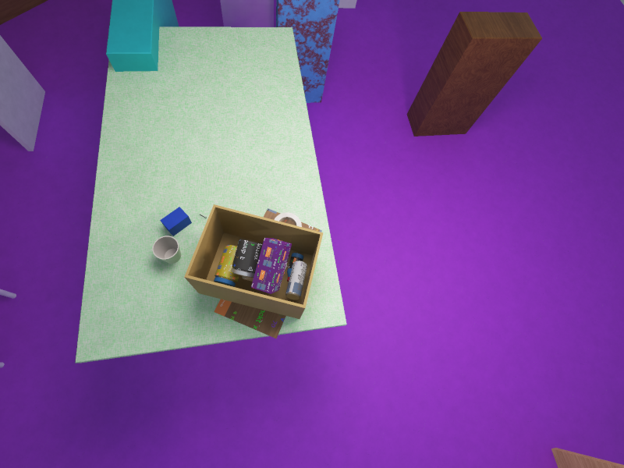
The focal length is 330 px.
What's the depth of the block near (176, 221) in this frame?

about 124 cm

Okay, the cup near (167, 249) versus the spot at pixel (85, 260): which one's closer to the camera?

the cup near (167, 249)

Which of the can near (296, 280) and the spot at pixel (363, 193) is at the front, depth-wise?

the can near (296, 280)

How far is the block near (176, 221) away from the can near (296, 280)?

about 51 cm

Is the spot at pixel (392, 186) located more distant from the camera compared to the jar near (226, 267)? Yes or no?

yes

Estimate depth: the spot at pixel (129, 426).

about 175 cm

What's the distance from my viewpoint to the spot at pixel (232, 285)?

about 110 cm

